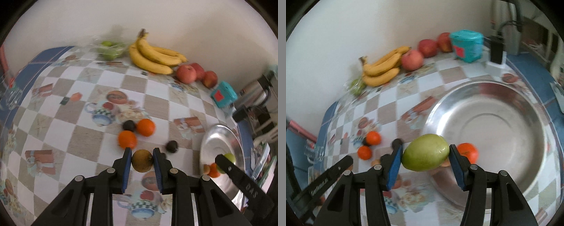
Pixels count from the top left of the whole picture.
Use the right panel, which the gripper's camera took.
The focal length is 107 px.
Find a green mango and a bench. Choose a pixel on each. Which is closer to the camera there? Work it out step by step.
Green mango: at (425, 153), depth ~ 9.3 cm
Bench: at (390, 108), depth ~ 27.6 cm
Depths: 9.3 < 27.6
Closer: green mango
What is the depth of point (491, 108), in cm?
18.3
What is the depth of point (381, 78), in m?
0.33
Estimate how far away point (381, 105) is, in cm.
29.5
